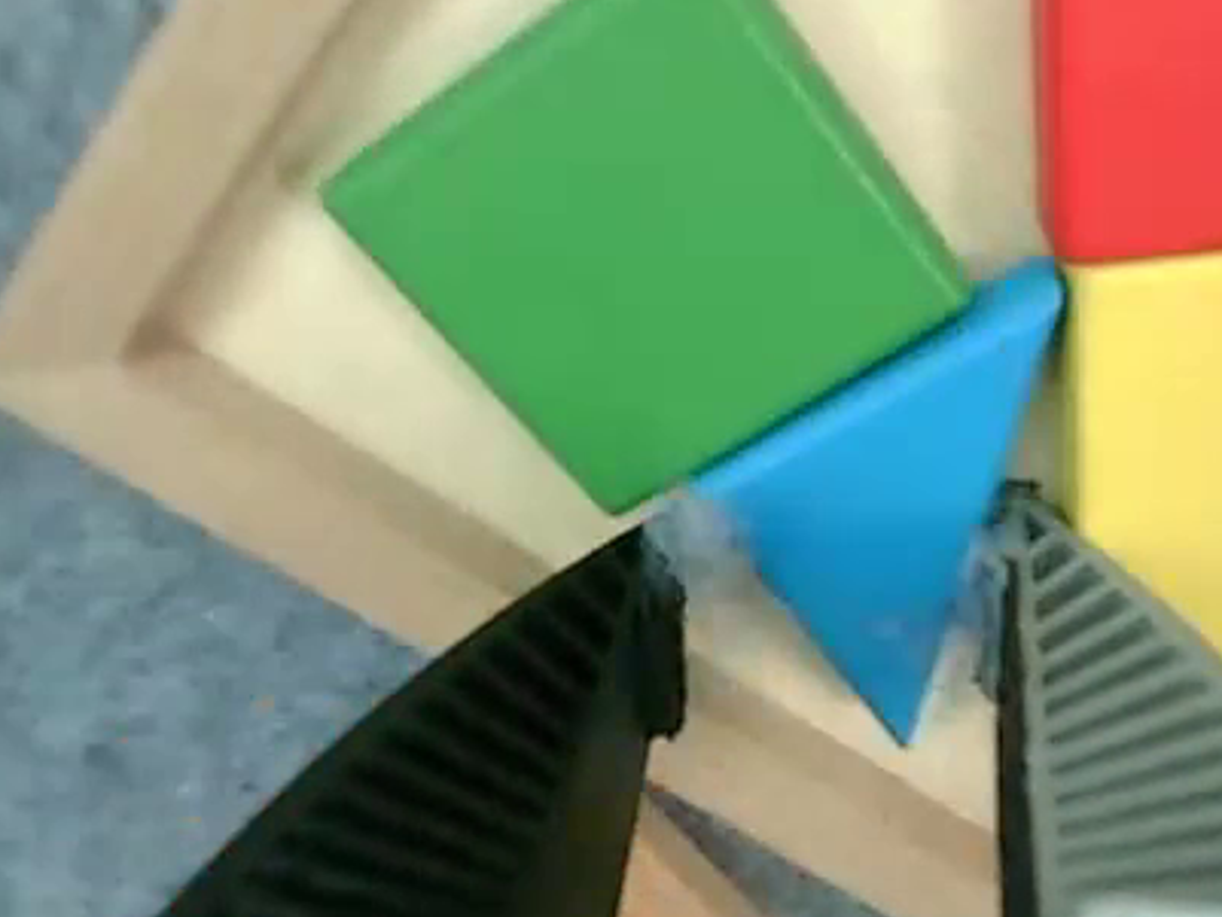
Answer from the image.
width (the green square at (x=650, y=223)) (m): 0.04
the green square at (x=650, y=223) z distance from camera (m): 0.10
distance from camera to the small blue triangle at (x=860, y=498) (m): 0.11
